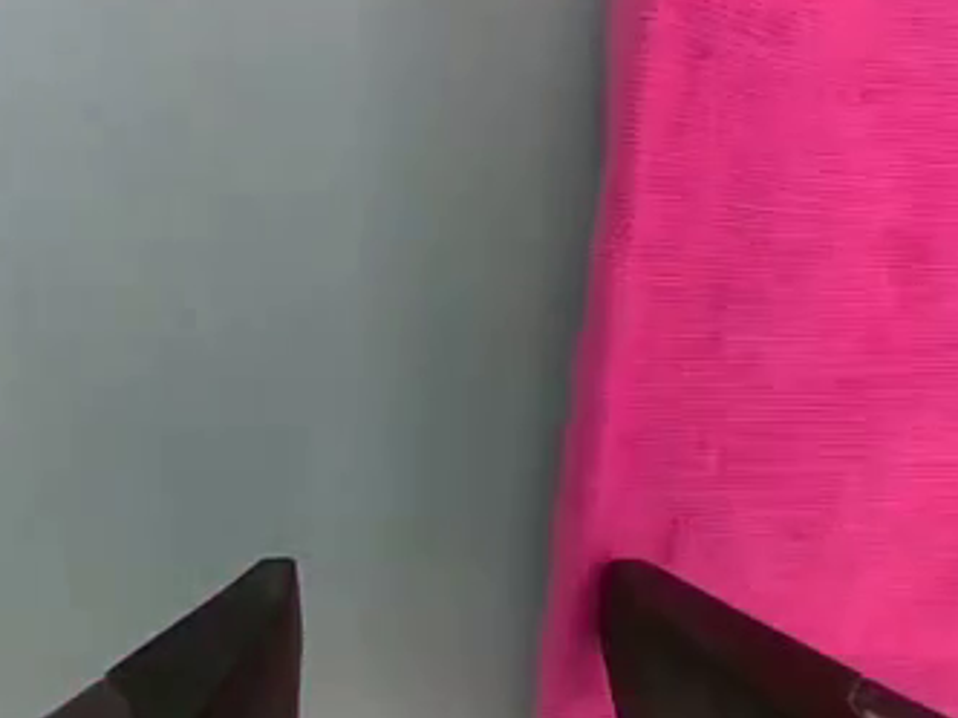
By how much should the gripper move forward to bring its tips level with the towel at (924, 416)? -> about 0.4 inches
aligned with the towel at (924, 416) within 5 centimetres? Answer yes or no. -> no
